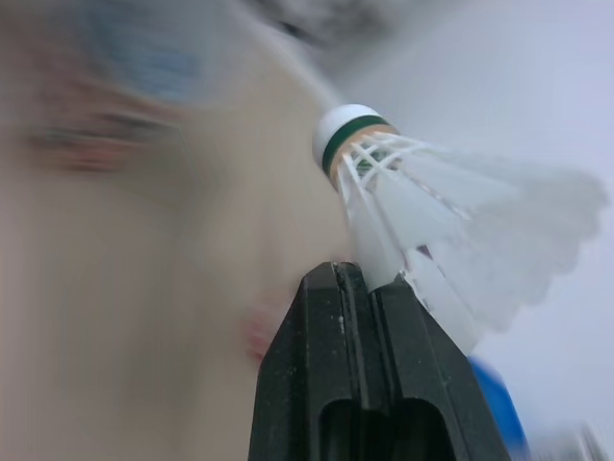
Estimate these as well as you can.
camera range to the point at (466, 168): 106 mm.
camera-to-point at (401, 215) distance: 91 mm.
which nearer the point at (419, 305) vs the point at (343, 167): The point at (419, 305).
camera range to the point at (309, 292): 73 mm.
distance camera to the point at (404, 178): 101 mm.
